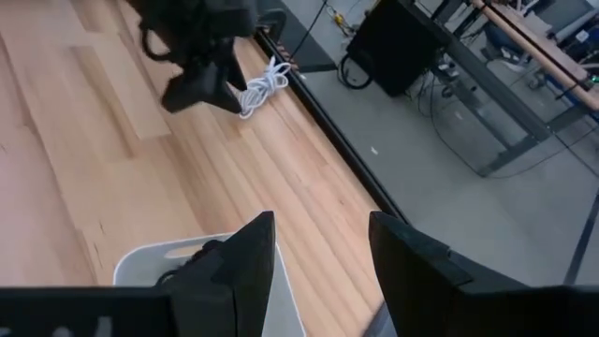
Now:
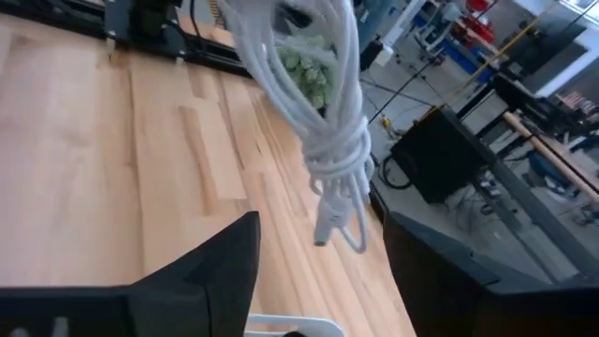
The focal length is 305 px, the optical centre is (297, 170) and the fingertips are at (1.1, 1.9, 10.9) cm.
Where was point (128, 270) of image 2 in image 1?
[55, 227]
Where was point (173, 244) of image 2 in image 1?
[101, 193]
